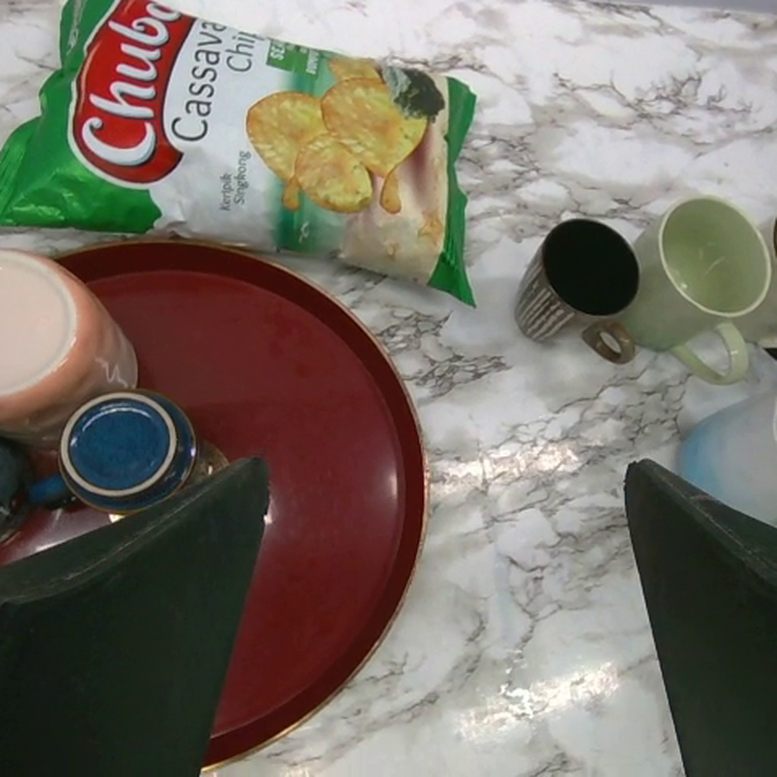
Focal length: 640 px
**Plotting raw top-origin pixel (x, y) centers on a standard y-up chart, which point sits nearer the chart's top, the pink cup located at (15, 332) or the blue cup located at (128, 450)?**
the blue cup

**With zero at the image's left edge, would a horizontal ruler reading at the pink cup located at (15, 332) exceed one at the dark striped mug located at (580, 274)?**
no

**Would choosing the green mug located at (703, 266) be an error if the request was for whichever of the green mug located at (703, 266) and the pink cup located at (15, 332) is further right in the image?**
no

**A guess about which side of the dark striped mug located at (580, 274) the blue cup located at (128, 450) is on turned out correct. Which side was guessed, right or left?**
left

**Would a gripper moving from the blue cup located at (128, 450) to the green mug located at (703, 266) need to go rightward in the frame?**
yes

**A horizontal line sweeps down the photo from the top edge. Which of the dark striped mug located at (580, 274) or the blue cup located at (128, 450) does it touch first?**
the dark striped mug

